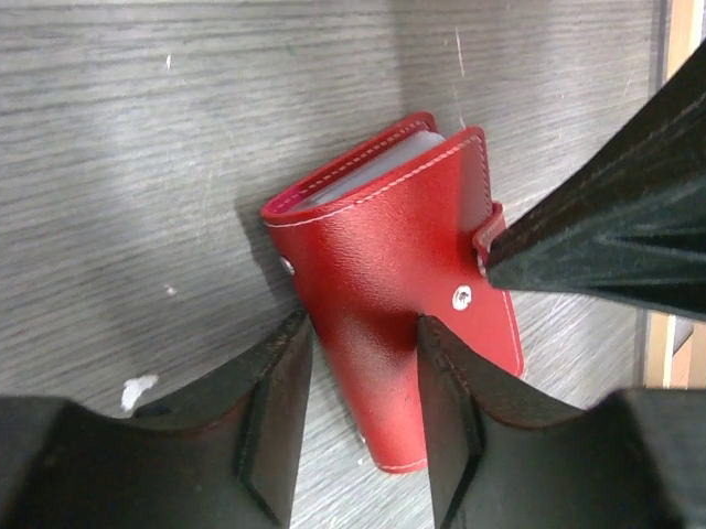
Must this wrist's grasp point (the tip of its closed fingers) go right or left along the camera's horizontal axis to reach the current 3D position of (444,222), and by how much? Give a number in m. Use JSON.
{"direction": "right", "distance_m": 0.025}

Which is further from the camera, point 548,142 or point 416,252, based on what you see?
point 548,142

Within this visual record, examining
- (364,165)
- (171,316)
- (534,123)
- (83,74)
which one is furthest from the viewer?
(534,123)

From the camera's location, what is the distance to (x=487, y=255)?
150 mm

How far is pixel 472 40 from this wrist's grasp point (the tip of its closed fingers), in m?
0.114

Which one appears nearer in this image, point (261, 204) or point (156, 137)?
point (156, 137)

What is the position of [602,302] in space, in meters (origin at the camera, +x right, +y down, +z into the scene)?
(0.156, 0.024, 0.291)

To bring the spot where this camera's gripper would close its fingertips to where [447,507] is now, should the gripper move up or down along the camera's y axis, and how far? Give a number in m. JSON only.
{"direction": "down", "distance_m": 0.027}

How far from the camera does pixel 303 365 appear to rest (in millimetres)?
131

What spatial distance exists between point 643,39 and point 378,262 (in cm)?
23.4

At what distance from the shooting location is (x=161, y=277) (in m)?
0.123

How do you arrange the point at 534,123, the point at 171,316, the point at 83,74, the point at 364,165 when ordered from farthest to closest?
the point at 534,123 > the point at 364,165 > the point at 171,316 > the point at 83,74

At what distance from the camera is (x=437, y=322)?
133 millimetres

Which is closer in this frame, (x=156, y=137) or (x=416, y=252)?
(x=156, y=137)

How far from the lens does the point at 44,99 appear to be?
101 mm

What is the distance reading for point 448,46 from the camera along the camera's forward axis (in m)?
0.169

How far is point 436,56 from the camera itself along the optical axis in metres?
0.166

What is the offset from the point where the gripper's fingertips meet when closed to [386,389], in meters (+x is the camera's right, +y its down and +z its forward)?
(0.008, 0.021, 0.002)

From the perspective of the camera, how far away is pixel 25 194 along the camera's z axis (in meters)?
0.102

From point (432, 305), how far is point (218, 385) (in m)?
0.080

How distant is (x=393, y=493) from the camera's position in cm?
19.8

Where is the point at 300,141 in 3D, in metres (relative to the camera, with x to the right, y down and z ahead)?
(-0.015, -0.036, 0.140)

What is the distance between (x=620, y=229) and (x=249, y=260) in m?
0.100

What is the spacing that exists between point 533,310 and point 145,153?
0.195m

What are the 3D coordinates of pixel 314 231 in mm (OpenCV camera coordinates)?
(-10, -9, 126)

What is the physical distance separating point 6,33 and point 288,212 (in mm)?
68

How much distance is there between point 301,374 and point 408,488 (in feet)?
0.362
